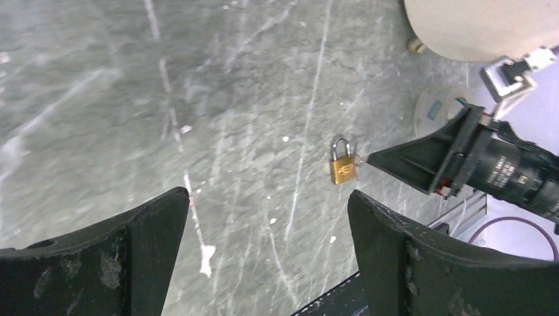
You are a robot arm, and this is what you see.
Question: The brass padlock — how far ahead of the fingertips along the approach axis? I need it in inches. Number only.
Answer: 5.8

Question: Where does the brass padlock sit, left or right, with respect to the gripper?
Answer: right

